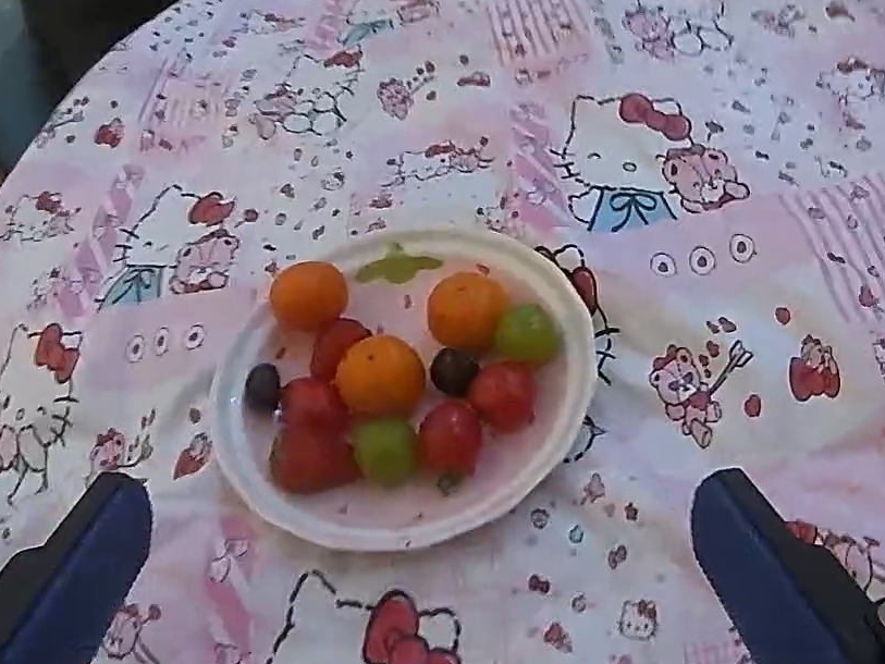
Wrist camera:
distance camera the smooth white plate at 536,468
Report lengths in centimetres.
28.1cm.
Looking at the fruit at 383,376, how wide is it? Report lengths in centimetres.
4.5cm.
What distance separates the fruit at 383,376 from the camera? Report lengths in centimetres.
32.4cm.
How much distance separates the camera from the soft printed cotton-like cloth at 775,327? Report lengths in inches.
11.5in.
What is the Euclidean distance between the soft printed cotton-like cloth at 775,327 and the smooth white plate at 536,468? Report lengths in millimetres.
135mm.
